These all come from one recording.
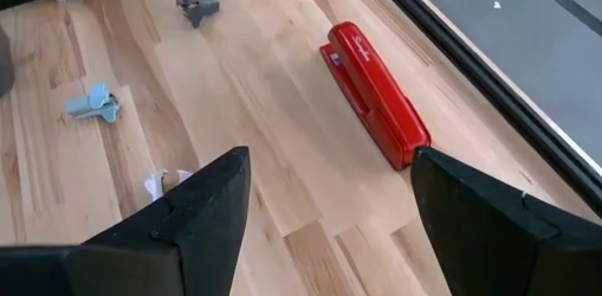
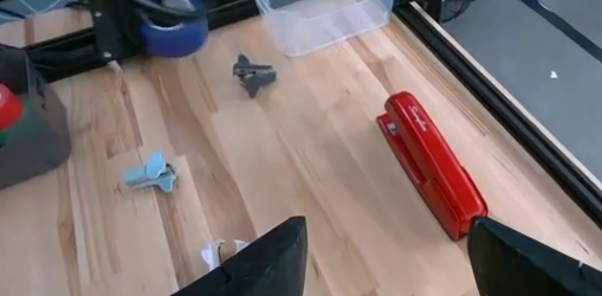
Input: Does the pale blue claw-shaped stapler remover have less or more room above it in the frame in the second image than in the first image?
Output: More
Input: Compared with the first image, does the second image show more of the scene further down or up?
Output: Up
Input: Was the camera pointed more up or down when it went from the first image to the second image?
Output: Up
